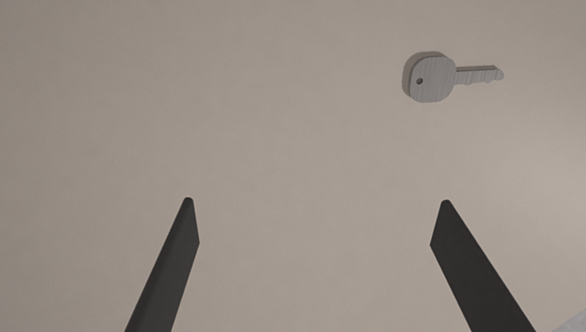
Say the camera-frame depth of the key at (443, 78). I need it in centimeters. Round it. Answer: Approximately 21 cm
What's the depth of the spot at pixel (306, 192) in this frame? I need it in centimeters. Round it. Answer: Approximately 25 cm
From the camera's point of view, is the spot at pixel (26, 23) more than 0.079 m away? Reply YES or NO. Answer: YES
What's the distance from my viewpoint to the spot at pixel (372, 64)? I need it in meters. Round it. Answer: Approximately 0.21 m
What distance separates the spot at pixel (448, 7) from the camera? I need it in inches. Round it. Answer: Approximately 8 in
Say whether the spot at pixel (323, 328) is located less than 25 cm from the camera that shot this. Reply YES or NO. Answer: NO
